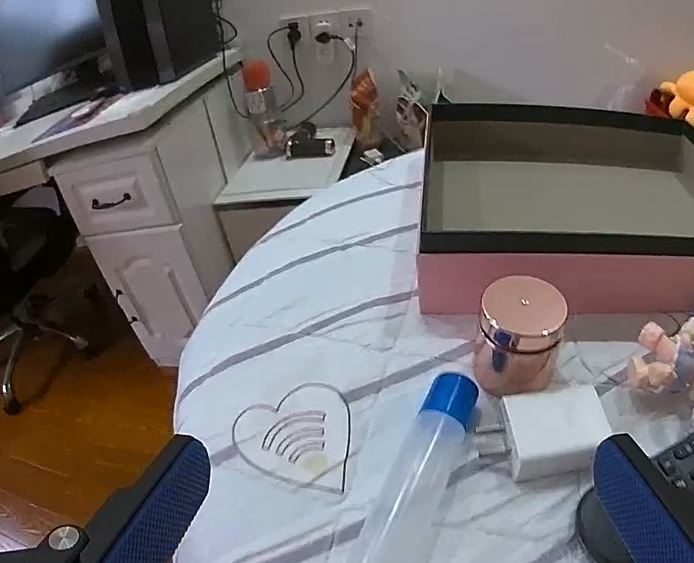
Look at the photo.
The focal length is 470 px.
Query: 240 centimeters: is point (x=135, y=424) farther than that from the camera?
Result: No
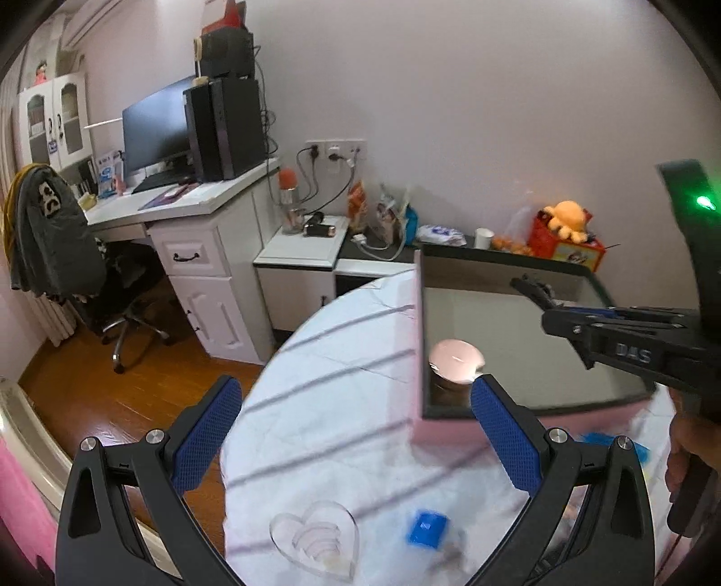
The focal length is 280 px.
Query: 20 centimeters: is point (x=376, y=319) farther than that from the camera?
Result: Yes
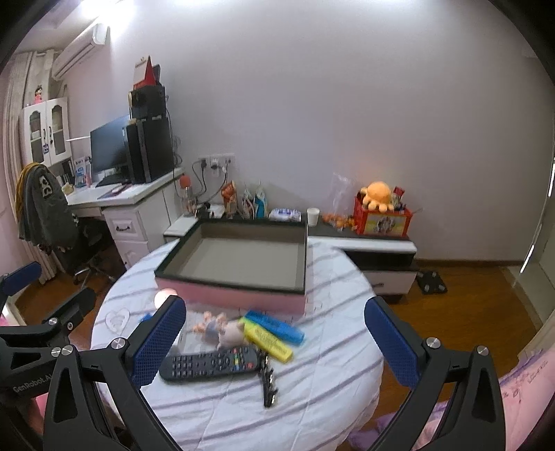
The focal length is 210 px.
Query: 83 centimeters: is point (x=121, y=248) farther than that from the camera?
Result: Yes
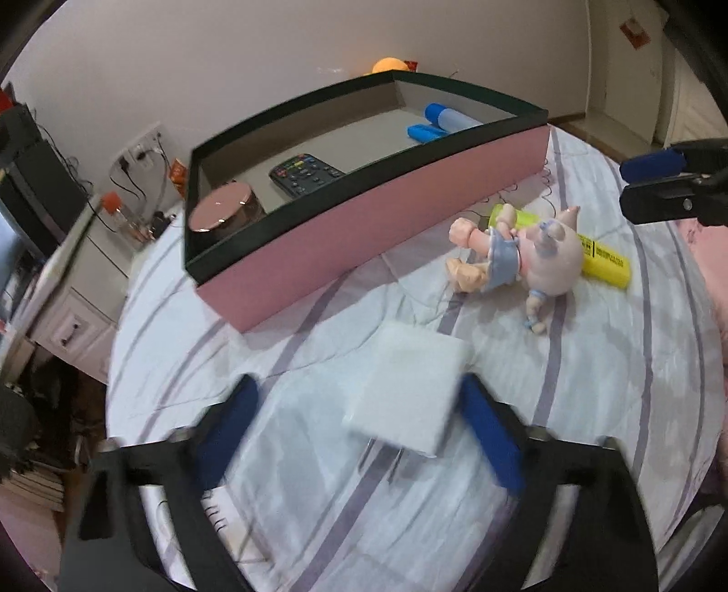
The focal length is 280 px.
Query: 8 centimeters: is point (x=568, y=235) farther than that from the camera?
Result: Yes
